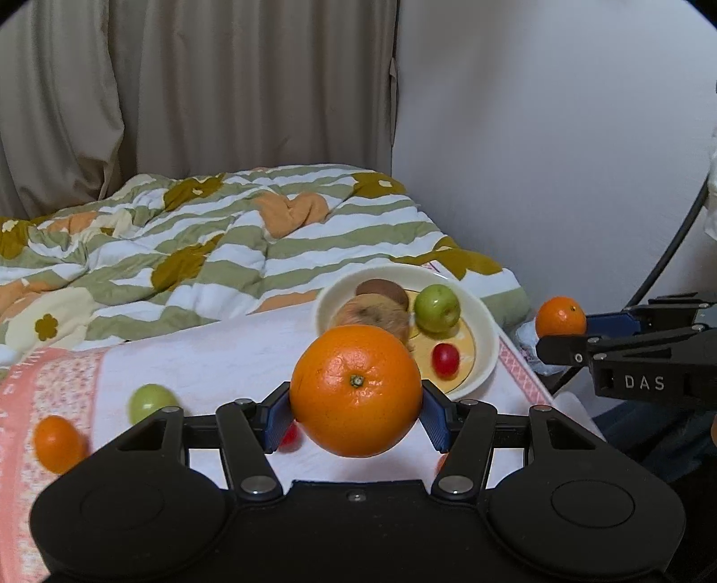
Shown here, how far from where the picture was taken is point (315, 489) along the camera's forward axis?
6.2 cm

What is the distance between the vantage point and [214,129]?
3.679 feet

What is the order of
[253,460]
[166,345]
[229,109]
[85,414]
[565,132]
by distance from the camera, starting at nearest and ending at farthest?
[253,460]
[85,414]
[166,345]
[565,132]
[229,109]

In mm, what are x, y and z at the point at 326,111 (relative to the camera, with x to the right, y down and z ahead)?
(-137, -870, 1254)

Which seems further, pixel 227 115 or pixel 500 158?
pixel 227 115

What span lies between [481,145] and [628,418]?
0.819 meters

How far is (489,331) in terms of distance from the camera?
0.352 m

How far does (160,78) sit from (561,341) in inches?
55.26

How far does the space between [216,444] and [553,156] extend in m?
0.859

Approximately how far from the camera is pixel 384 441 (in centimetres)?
12.3

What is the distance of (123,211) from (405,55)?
1.176m

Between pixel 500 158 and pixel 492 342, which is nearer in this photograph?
pixel 492 342

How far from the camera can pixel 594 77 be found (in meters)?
0.443

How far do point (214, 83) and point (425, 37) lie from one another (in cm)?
80.4

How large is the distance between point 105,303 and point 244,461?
77.2 centimetres

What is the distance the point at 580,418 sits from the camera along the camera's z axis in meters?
0.267

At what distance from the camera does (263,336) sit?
14.24 inches

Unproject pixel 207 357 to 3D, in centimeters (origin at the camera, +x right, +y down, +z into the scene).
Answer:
(-16.1, 4.7, 33.2)

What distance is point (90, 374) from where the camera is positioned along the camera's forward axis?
0.953 feet

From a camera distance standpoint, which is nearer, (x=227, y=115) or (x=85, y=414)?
(x=85, y=414)

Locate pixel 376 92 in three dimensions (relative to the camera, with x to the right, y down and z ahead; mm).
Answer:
(77, -920, 1174)

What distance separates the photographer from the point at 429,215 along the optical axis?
3.977ft

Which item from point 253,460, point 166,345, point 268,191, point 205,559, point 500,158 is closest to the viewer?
point 205,559
